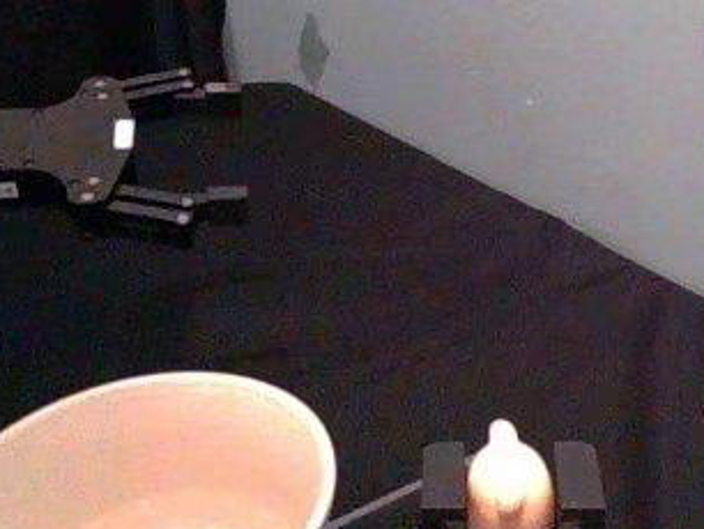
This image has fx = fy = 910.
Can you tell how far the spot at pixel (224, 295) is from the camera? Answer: 566 millimeters
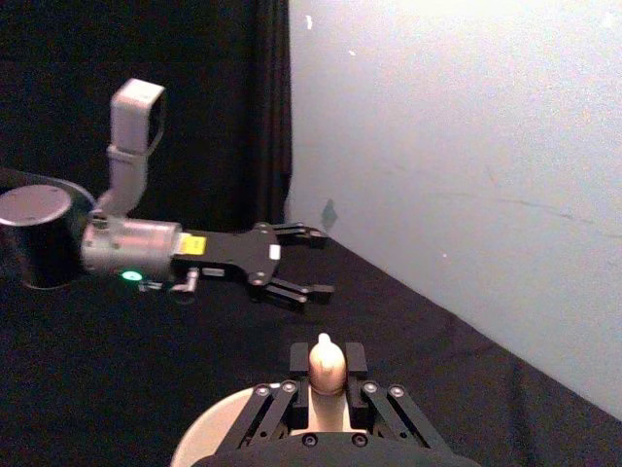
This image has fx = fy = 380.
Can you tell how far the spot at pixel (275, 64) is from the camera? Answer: 922 millimeters
